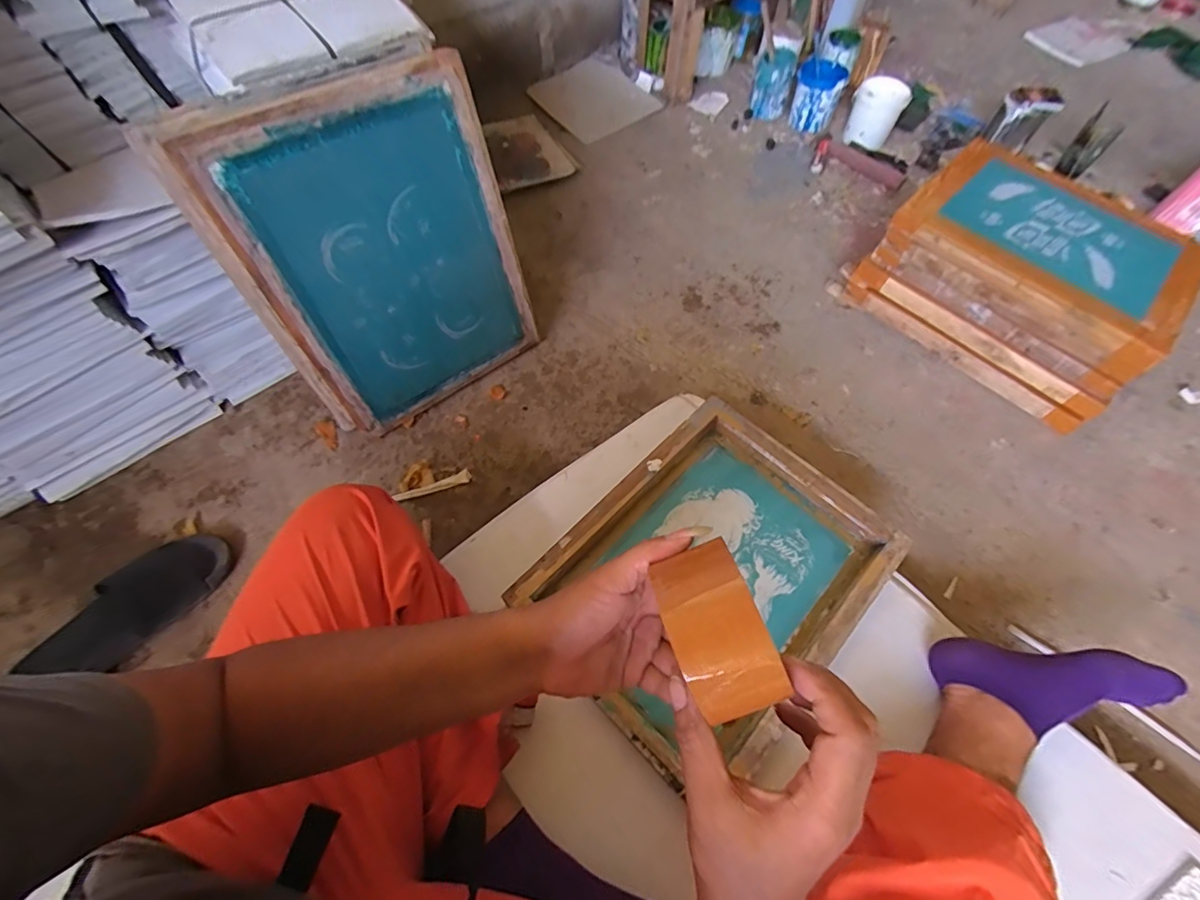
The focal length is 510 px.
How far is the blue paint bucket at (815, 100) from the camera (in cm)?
134.9
